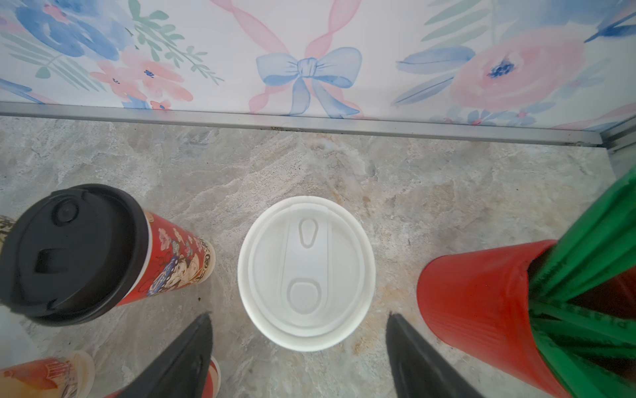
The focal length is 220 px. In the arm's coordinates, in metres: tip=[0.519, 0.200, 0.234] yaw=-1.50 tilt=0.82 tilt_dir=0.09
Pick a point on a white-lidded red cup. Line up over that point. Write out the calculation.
White-lidded red cup: pixel (306, 272)
Spot straight below the gripper: (306, 316)
Offset right in the picture: about 0.000 m
Offset up in the picture: about 0.022 m
Picture right, in the arm's axes = (cos(yaw), sin(yaw)) = (cos(-1.50), sin(-1.50)) = (0.071, -0.997)
Picture up, in the arm's axes = (-sin(yaw), cos(yaw)) = (0.997, 0.071)
Move = offset right * picture right + offset up * picture up = 0.000 * (0.071, -0.997) + 0.022 * (0.997, 0.071) = (0.022, 0.002) m
New position = tip + move = (0.519, 0.200) + (0.022, 0.002) = (0.541, 0.202) m
Length of the move = sqrt(0.022^2 + 0.002^2) = 0.022 m
Already lined up (within 0.02 m)? 0.022 >= 0.02, so no
